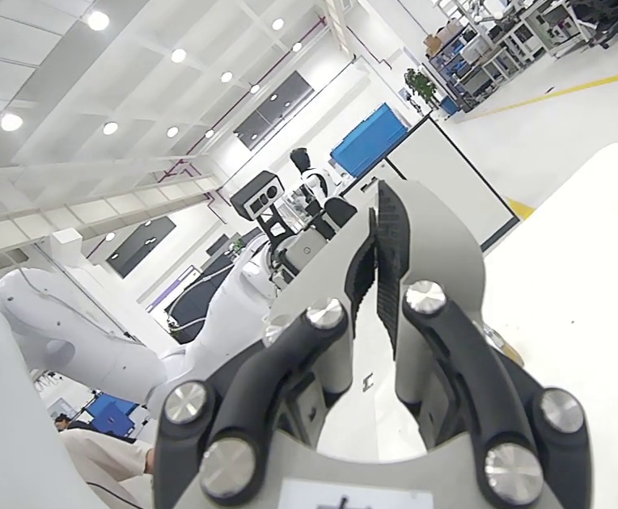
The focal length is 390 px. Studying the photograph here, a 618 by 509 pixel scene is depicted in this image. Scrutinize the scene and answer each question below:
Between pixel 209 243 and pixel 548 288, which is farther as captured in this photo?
pixel 209 243

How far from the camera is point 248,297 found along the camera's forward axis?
0.64m

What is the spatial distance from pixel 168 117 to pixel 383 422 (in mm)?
6479

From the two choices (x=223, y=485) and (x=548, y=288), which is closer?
(x=223, y=485)

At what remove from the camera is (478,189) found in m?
2.11

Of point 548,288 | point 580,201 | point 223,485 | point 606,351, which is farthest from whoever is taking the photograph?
point 580,201

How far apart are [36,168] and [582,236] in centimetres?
596.1

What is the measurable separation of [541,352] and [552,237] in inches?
8.91

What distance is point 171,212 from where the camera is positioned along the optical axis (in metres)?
6.96

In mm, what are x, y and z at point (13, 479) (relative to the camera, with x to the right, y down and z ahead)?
(-285, 218, 400)

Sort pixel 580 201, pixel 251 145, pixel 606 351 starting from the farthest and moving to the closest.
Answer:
pixel 251 145 > pixel 580 201 > pixel 606 351

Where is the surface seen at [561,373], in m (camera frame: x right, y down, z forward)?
(0.261, 0.125, 0.381)

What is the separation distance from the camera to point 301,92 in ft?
20.92

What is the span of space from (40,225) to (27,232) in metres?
0.23

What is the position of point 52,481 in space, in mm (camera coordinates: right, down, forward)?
(-268, 237, 435)

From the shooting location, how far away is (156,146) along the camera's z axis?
21.442 ft

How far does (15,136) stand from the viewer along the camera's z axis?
4327 millimetres

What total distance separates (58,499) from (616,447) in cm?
53.1

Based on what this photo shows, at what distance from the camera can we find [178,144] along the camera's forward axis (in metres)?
6.78

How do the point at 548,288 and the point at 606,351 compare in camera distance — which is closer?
the point at 606,351

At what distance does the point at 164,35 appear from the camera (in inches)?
177.35

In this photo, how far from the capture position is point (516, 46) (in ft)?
15.76

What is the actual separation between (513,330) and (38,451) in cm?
56.7
